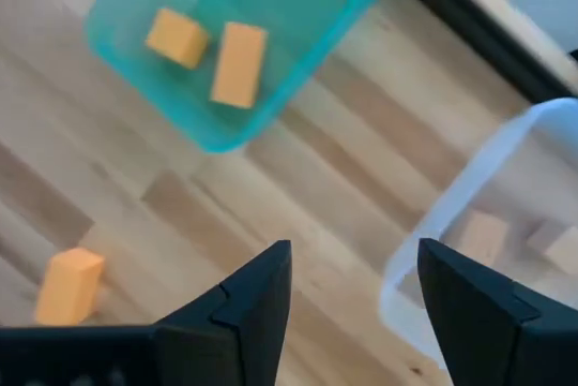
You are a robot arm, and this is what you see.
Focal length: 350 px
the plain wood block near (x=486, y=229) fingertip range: 7.4 in
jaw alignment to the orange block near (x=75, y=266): Left: 8.7 in; down: 4.0 in
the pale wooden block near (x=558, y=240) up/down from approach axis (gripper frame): Down: 2.7 in
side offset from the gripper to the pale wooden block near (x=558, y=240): Right: 6.4 in
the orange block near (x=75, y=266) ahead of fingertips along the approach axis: 6.0 in
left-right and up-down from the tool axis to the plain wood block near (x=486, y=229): Right: 4.4 in; down: 2.4 in
